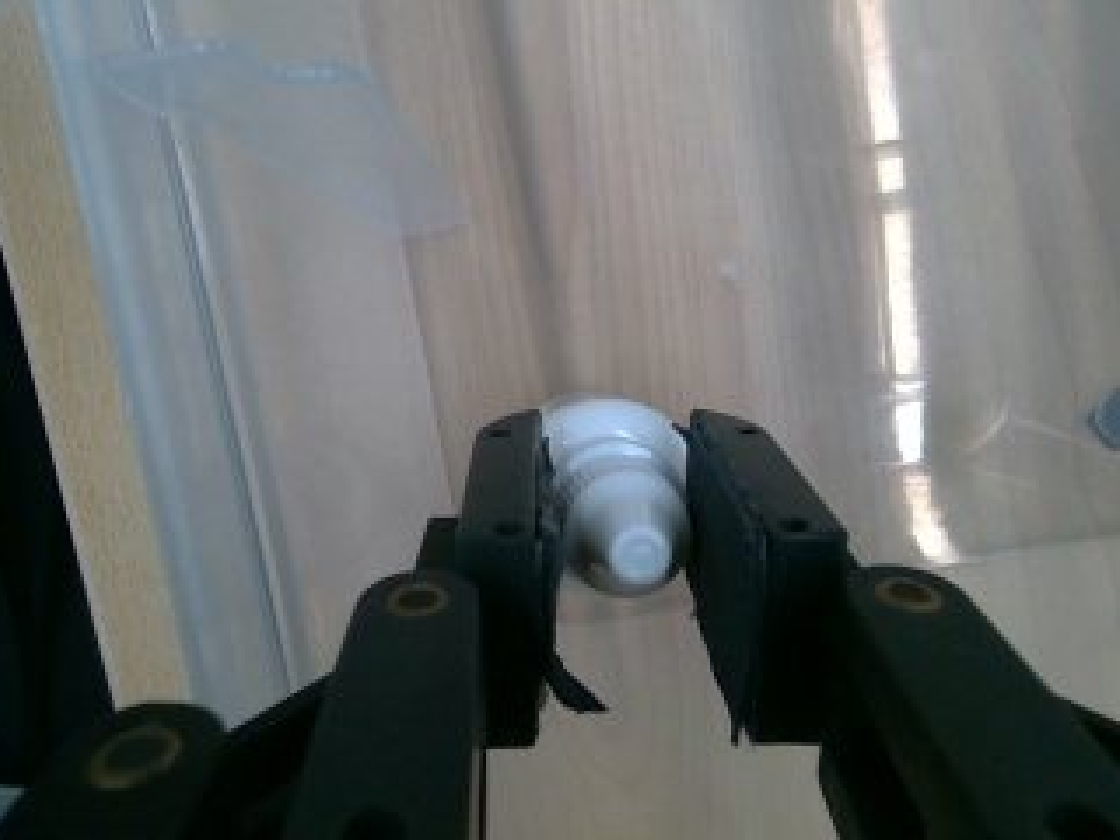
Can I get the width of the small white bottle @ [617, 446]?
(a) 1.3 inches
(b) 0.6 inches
(b) 0.6 inches
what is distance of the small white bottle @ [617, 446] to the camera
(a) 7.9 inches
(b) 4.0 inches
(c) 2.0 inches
(b) 4.0 inches
